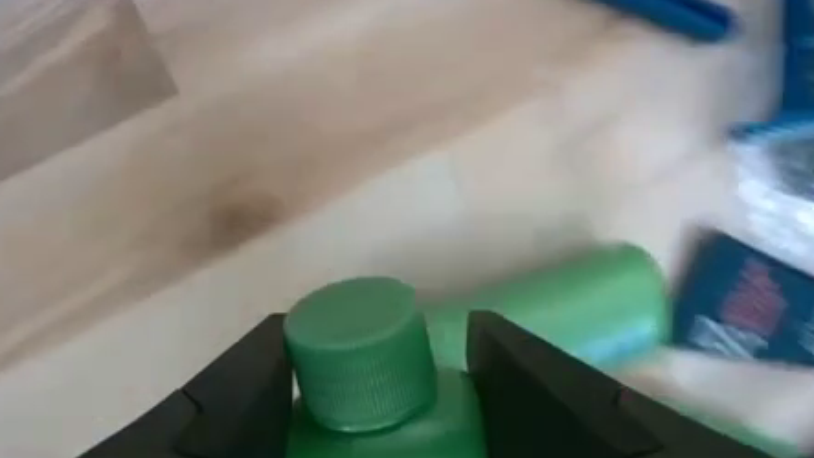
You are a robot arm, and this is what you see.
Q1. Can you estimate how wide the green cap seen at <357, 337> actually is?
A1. Approx. 2 cm.

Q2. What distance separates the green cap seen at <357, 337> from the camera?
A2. Approx. 9 cm.

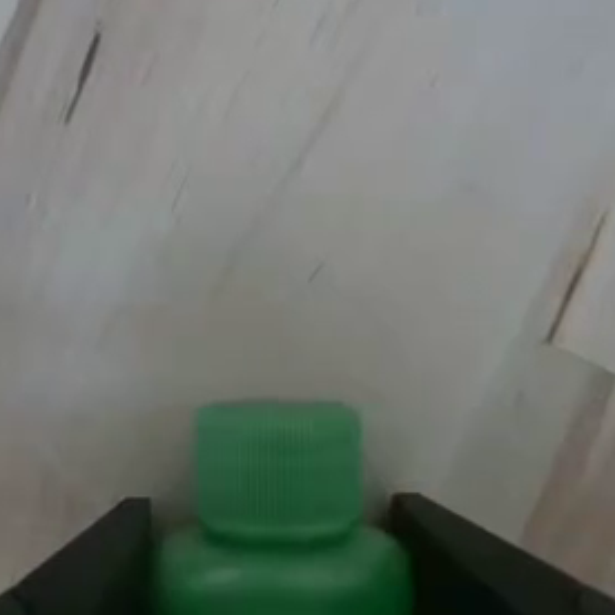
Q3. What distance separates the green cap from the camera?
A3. Approx. 9 cm.

